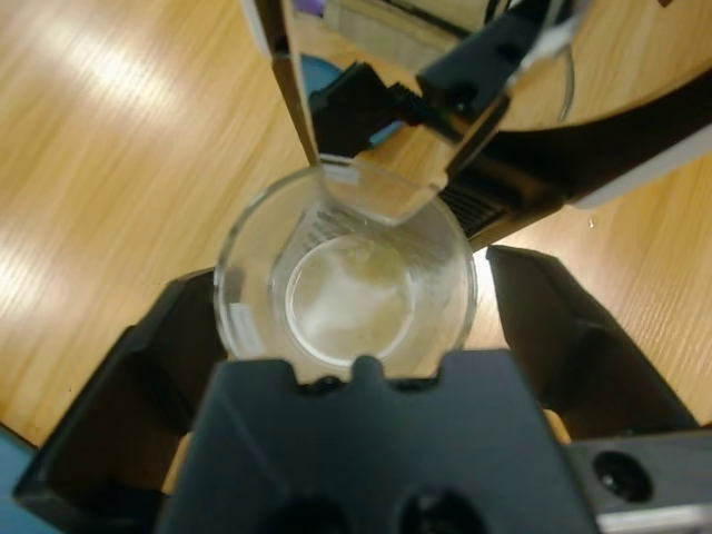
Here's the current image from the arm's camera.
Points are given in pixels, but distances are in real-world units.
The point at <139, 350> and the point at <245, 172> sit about 161 mm from each other.
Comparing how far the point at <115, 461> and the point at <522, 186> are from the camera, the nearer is the point at <115, 461>.
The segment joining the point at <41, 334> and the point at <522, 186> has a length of 259 mm.
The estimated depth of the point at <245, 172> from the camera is 205 mm.
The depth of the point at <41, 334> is 190 mm.
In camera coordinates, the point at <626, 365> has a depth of 68 mm.
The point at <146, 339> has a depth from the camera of 73 mm.
